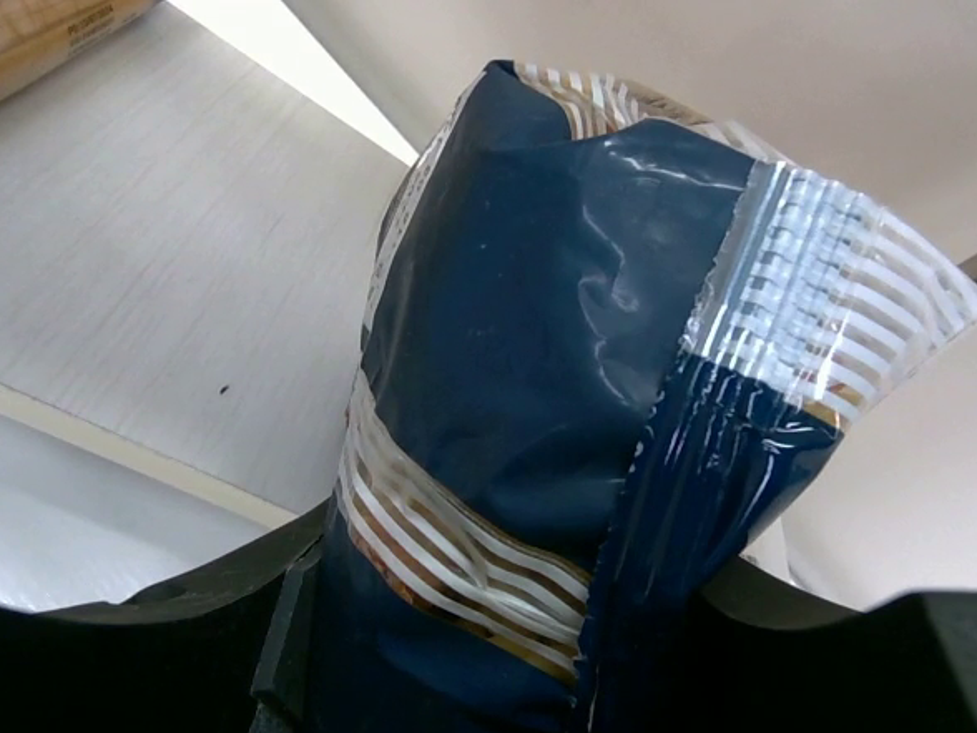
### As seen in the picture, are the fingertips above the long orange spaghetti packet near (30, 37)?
no

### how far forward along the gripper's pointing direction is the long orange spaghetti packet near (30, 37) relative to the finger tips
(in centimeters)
approx. 13.4 cm

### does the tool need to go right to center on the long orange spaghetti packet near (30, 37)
no

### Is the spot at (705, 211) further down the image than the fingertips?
no

